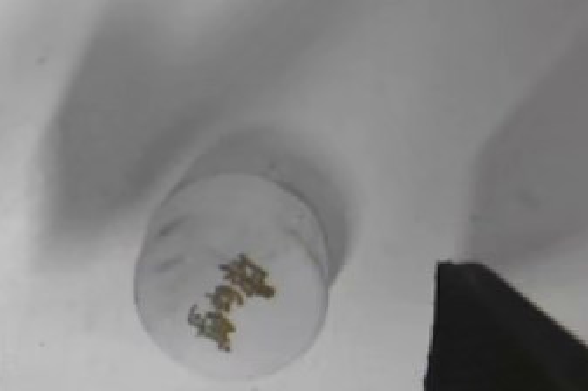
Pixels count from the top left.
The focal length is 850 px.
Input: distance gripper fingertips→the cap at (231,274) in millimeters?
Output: 8 mm.
